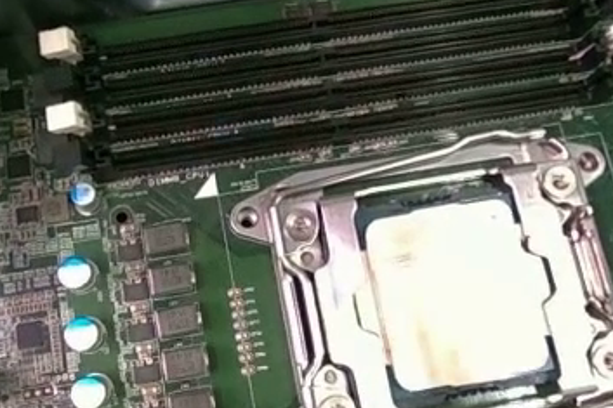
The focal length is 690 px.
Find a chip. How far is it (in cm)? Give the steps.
Location: (164, 240)
Edges: (144, 242), (189, 234)
Size in pixels = sqrt((189 - 144)^2 + (242 - 234)^2) = 46 px
True size: about 1.1 cm
Depth = focal length * true size / size in pixels = 690 * 1.1 / 46 = 16.5 cm
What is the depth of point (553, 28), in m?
0.192
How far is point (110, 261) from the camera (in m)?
0.176
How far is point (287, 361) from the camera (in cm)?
17.1
